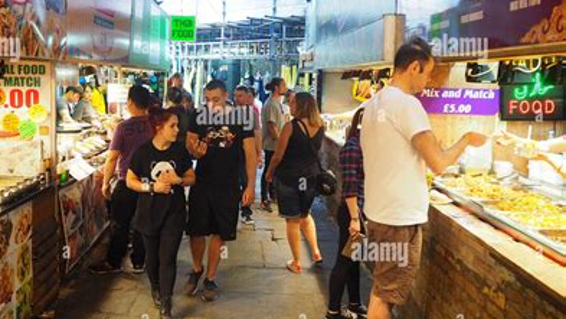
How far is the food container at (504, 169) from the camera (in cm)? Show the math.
Endpoints: (492, 170), (514, 170)
Actual size ≈ 20.6 cm
Size in the image = 514 − 492 = 22 px
Focal length ≈ 570 px
Depth = focal length × actual size / size in the image = 570 × 20.6 / 22 = 533.7 cm
